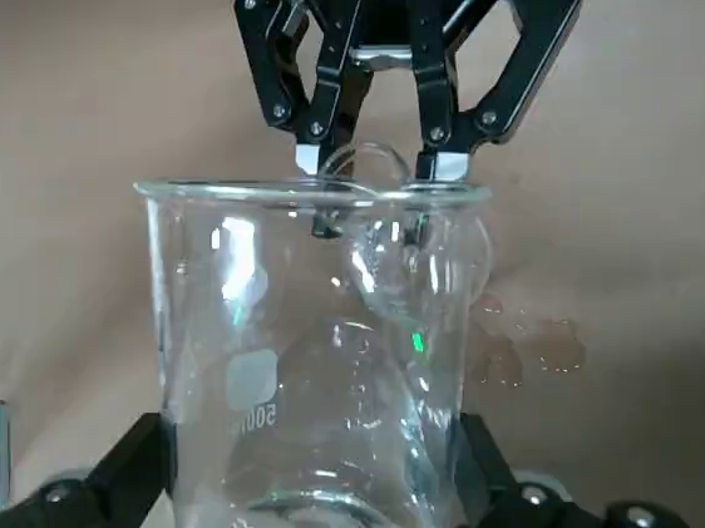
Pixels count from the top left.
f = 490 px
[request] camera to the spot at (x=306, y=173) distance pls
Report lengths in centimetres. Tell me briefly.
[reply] The spot at (x=306, y=173) sits about 20.4 centimeters away.
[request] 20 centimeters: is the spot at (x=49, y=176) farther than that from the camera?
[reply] yes
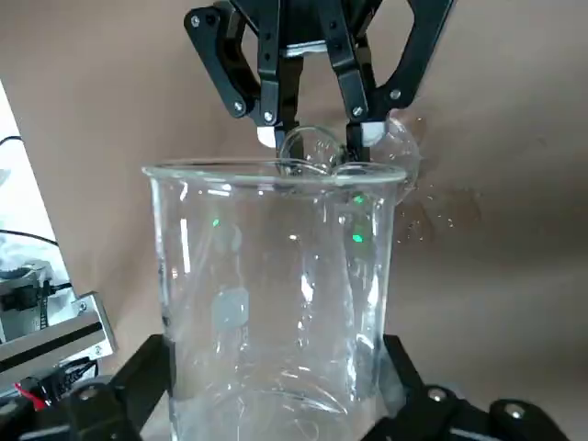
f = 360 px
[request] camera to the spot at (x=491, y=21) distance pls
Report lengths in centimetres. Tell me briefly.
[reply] The spot at (x=491, y=21) sits about 29.4 centimeters away.
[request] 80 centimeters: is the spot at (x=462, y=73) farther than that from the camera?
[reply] no
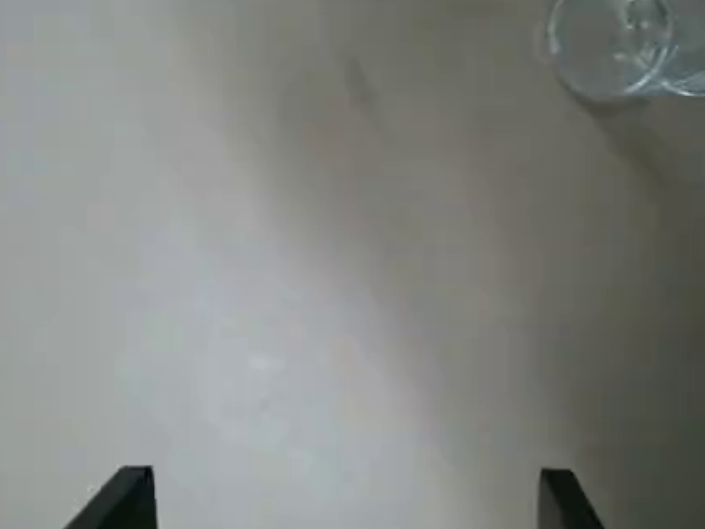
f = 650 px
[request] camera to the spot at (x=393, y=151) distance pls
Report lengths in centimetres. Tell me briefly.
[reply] The spot at (x=393, y=151) sits about 44.0 centimeters away.
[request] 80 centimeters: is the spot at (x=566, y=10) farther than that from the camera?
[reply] no
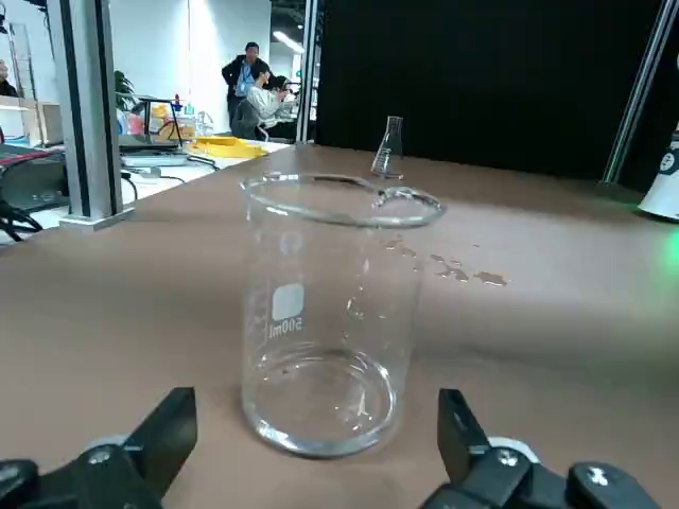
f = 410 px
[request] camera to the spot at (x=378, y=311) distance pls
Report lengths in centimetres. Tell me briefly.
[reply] The spot at (x=378, y=311) sits about 19.7 centimeters away.
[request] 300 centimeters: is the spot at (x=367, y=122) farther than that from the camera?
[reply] no
